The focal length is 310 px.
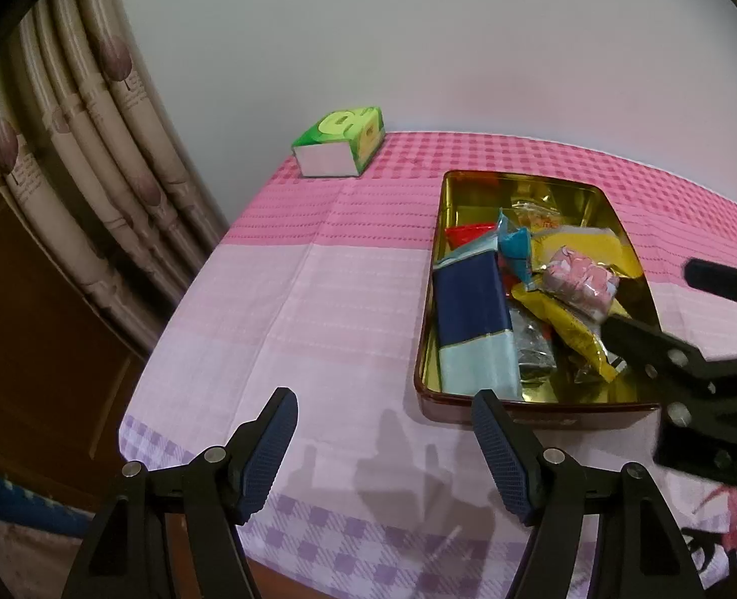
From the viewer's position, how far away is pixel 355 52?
1.277 ft

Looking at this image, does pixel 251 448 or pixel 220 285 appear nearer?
pixel 251 448

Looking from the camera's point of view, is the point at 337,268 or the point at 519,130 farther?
the point at 519,130

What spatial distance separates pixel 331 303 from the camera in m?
0.28

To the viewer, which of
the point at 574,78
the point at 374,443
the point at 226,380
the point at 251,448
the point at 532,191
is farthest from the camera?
the point at 574,78

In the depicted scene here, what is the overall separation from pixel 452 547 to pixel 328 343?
0.18m

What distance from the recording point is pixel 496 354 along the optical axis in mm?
174

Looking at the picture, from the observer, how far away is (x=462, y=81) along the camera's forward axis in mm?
388

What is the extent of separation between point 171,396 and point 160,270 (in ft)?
1.78

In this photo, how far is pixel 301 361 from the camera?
0.801ft

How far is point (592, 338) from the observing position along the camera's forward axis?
15.2cm

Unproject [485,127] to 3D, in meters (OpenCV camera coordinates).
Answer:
(0.194, -0.293, 0.438)

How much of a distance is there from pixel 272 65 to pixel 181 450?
60.5cm

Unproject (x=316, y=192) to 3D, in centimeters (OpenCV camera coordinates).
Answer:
(-7.1, -14.7, 40.3)

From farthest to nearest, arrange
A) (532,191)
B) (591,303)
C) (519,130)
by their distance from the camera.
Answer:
(519,130), (532,191), (591,303)

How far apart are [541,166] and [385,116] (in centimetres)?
27.8

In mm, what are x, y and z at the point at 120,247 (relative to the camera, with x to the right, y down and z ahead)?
(-577, -126, 538)

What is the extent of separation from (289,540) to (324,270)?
241 millimetres

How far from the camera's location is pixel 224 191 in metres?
0.73

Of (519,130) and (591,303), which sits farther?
(519,130)

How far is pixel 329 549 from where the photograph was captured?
0.15 m

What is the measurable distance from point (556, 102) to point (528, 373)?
17.79 inches

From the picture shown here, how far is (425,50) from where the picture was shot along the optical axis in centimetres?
36.2
